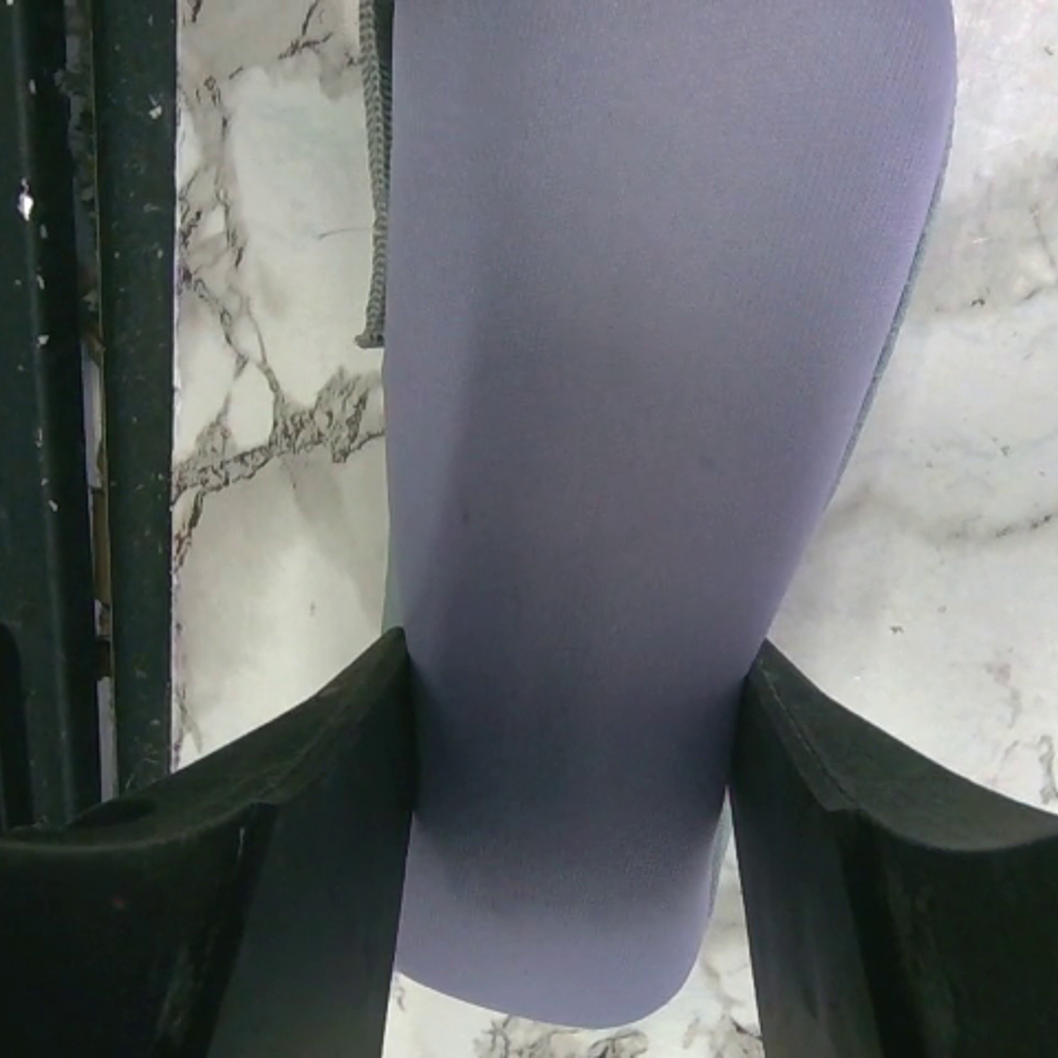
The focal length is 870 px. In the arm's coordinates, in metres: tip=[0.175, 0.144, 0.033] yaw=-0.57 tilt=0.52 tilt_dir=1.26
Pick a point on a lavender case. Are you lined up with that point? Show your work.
Lavender case: pixel (653, 331)
Where the gripper would land: (578, 647)
Offset right in the picture ≈ 0.016 m
Offset up in the picture ≈ 0.058 m
Picture right, in the arm's axes = (cos(yaw), sin(yaw)) = (cos(-0.57), sin(-0.57)) = (0.842, -0.540)
Picture up, in the arm's axes = (-sin(yaw), cos(yaw)) = (0.540, 0.842)
Move = offset right · picture right + offset up · picture up = 0.016 · (0.842, -0.540) + 0.058 · (0.540, 0.842) = (0.045, 0.040) m
New position = tip + move = (0.175, 0.144) + (0.045, 0.040) = (0.220, 0.184) m
Length of the move = √(0.045² + 0.040²) = 0.060 m
Lined up (within 0.02 m)? 0.060 ≥ 0.02, so no
